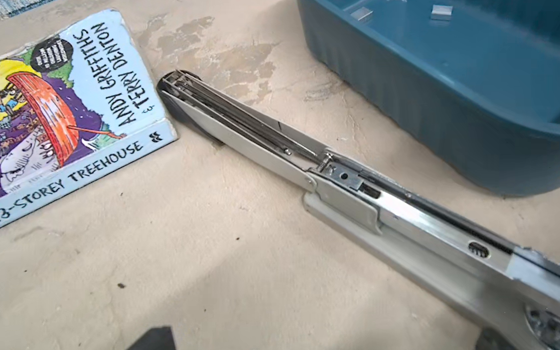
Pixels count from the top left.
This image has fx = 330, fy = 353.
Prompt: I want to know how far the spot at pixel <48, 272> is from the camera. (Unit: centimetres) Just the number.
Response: 21.3

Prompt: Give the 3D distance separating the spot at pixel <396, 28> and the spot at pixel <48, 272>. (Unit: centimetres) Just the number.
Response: 29.7

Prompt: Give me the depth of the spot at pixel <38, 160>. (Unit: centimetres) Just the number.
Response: 23.5

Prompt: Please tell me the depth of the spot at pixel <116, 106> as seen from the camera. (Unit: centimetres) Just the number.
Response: 24.9

